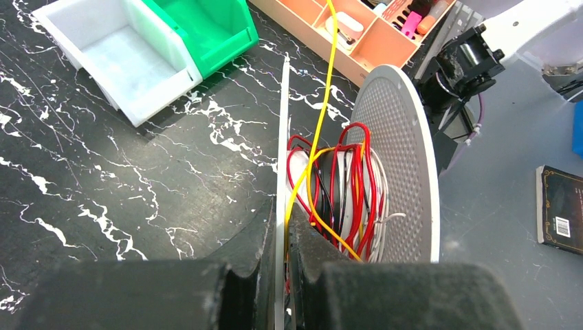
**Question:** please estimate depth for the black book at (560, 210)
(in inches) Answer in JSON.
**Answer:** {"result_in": 20.5}

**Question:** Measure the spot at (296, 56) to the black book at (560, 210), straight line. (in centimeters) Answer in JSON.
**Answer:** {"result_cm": 54.1}

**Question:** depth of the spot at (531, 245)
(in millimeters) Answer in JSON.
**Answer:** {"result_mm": 500}

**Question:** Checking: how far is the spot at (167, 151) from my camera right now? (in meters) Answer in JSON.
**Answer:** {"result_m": 0.428}

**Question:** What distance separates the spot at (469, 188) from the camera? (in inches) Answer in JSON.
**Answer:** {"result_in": 20.2}

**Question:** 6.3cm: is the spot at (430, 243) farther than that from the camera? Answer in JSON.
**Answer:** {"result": true}

